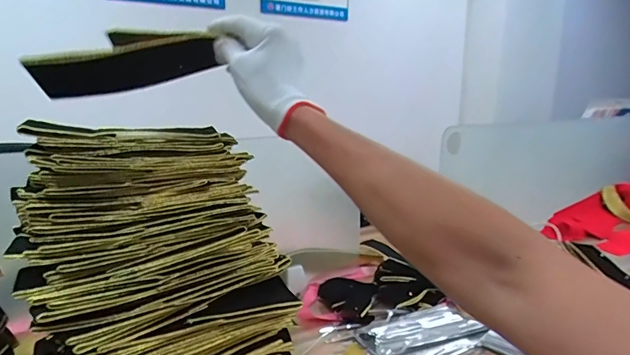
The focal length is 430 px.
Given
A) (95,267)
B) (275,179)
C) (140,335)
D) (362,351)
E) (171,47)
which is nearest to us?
(140,335)

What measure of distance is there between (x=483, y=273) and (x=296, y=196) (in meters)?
0.827

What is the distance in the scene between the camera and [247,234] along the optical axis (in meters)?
0.461

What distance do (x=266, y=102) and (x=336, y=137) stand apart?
83 mm

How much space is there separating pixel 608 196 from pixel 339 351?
113.4 centimetres

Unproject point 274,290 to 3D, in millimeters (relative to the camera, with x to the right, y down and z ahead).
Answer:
(-45, 124, 473)

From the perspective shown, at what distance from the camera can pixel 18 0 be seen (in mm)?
2113

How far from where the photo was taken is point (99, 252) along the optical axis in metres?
0.414

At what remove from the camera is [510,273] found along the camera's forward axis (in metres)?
0.265

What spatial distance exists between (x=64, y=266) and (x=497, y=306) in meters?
0.365

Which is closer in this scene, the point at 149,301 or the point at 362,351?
the point at 149,301

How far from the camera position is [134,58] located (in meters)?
0.479

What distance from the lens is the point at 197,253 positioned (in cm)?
43.9

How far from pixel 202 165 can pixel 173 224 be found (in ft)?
0.290

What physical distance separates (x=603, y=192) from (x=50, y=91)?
148.3 centimetres

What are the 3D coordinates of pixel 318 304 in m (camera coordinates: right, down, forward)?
(0.007, 0.225, 0.765)

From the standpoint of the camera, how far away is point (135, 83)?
493 mm

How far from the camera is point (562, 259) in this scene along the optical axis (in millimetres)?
257

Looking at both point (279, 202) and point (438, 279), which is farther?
point (279, 202)

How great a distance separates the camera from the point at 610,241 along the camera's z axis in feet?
3.600

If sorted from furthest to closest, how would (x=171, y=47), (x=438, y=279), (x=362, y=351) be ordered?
(x=362, y=351) > (x=171, y=47) > (x=438, y=279)

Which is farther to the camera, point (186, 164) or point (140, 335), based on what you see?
point (186, 164)

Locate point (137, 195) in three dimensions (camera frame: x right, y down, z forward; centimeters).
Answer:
(-19.4, 2.0, 47.2)
